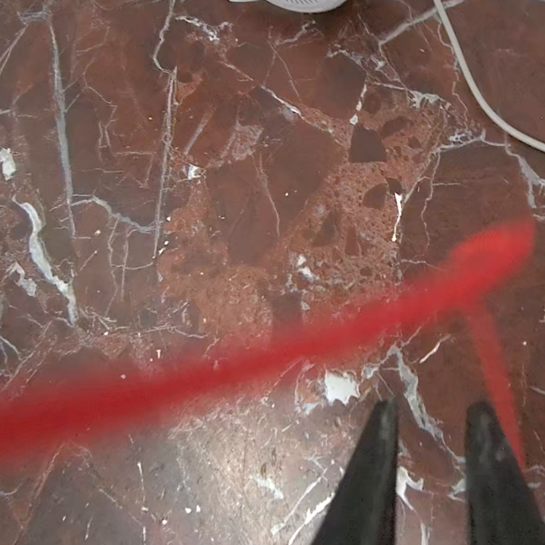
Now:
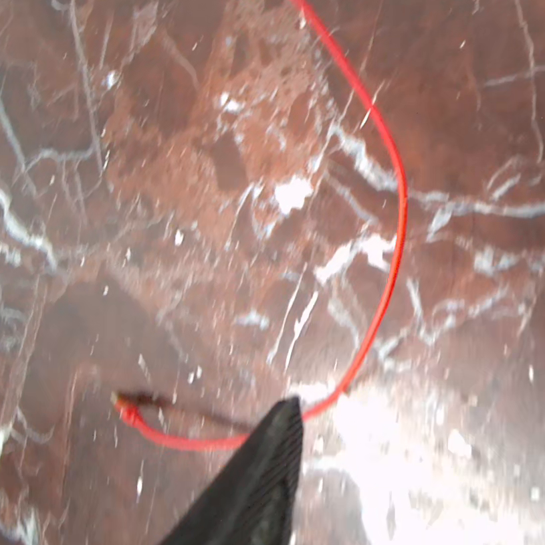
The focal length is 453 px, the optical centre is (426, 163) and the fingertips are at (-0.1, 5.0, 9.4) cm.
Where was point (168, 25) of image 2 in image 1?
[267, 157]
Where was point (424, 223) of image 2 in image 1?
[451, 479]
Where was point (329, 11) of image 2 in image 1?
[420, 242]
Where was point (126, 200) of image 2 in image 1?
[172, 298]
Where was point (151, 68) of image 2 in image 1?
[237, 187]
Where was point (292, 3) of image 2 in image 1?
[390, 214]
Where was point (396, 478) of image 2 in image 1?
out of view
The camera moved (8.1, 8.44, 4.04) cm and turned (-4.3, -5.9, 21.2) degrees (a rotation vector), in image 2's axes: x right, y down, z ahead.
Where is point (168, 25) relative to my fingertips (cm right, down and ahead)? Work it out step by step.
Match in image 1: (267, 157)
Lens distortion: small
Corrected for the turn = (267, 157) rotated by (4.3, 5.9, -21.2) degrees = (319, 172)
Parallax in x = 319 − 168 = 151 px
Pixels from centre = 319 − 426 = -107 px
Depth = (focal length × move right − pixels from centre × move ahead) ÷ parallax = (453 × 8.1 − (-107) × 4.04) ÷ 151 = (3669.3 − (-432.28)) ÷ 151 = 4101.58 ÷ 151 = 27.2 cm
Right of the camera ≈ -15.4 cm
Down from the camera ≈ -7.8 cm
Offset = (right, down, depth) − fingertips = (-15.4, -7.8, 27.2) − (-0.1, 5.0, 9.4) = (-15.3, -12.8, 17.8) cm
Between the fingers? no
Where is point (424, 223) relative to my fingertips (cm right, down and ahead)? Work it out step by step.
Match in image 1: (451, 479)
Lens distortion: small, but non-square pixels can throw off triangulation
Estimated depth ≈ 17.9 cm
Right of the camera ≈ -0.1 cm
Down from the camera ≈ 2.2 cm
Offset = (right, down, depth) − fingertips = (-0.1, 2.2, 17.9) − (-0.1, 5.0, 9.4) = (0.0, -2.8, 8.5) cm
Between the fingers? no
